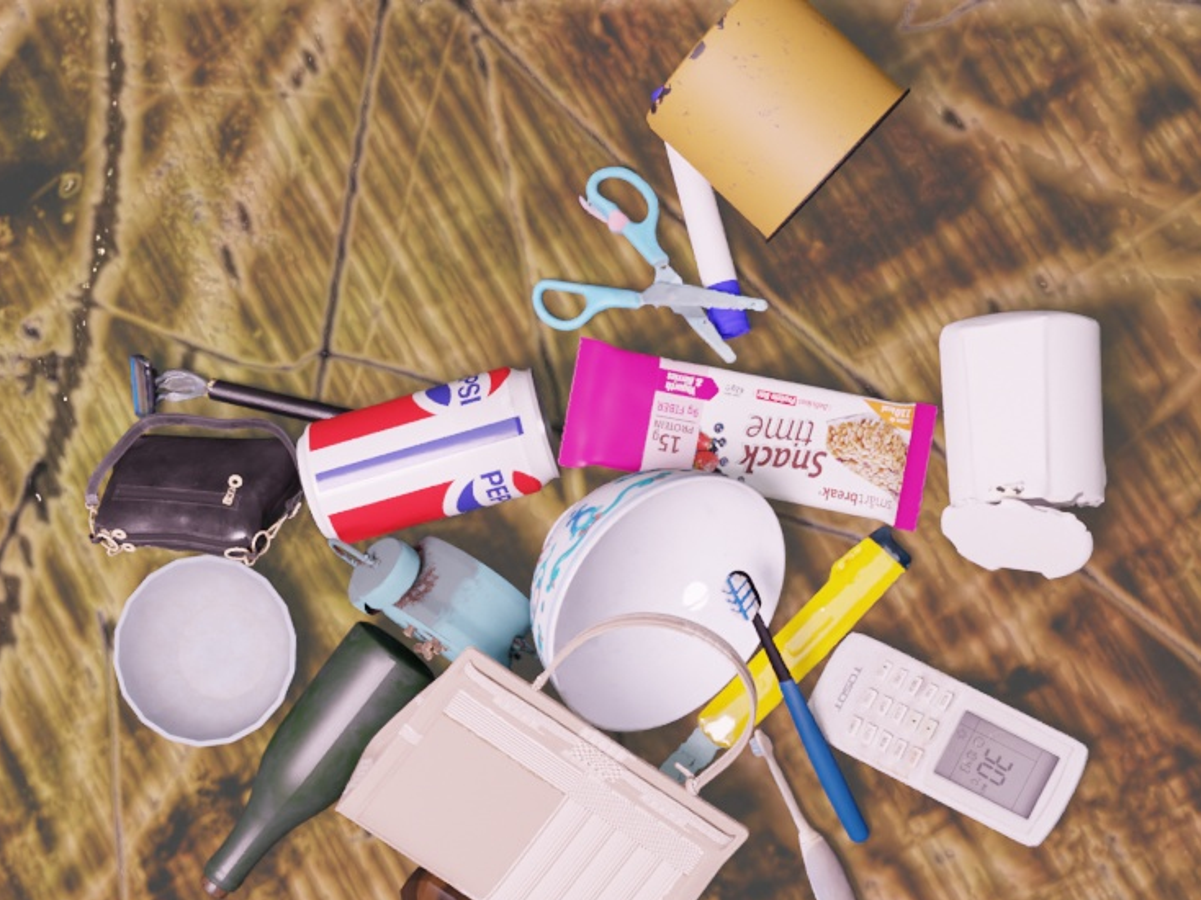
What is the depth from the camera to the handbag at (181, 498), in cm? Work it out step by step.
Edge pixels: (85, 492), (302, 491)
Real size across the view ≈ 12.1 cm
Size in the image = √((302 − 85)² + (492 − 491)²) = 217 px
Focal length ≈ 1500 px
Distance from the camera = focal length × real size ÷ size in the image = 1500 × 12.1 ÷ 217 = 83.6 cm
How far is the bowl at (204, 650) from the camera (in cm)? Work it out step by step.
Edge pixels: (204, 555), (204, 747)
Real size across the view ≈ 10.9 cm
Size in the image = 747 − 555 = 192 px
Distance from the camera = focal length × real size ÷ size in the image = 1500 × 10.9 ÷ 192 = 85.2 cm
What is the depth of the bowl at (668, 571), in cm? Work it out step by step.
Edge pixels: (658, 470), (658, 727)
Real size across the view ≈ 13.4 cm
Size in the image = 727 − 470 = 257 px
Distance from the camera = focal length × real size ÷ size in the image = 1500 × 13.4 ÷ 257 = 78.2 cm
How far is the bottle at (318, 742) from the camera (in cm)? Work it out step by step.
Edge pixels: (400, 642), (206, 890)
Real size across the view ≈ 17.5 cm
Size in the image = √((400 − 206)² + (890 − 642)²) = 315 px
Distance from the camera = focal length × real size ÷ size in the image = 1500 × 17.5 ÷ 315 = 83.3 cm
